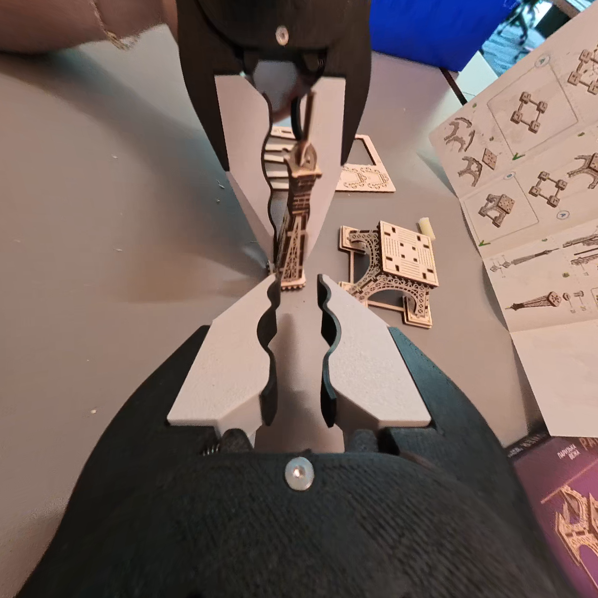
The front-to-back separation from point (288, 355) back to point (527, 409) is 0.031 m.
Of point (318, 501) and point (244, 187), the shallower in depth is point (318, 501).
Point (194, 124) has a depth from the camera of 0.242 m.
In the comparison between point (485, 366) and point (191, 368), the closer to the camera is point (191, 368).
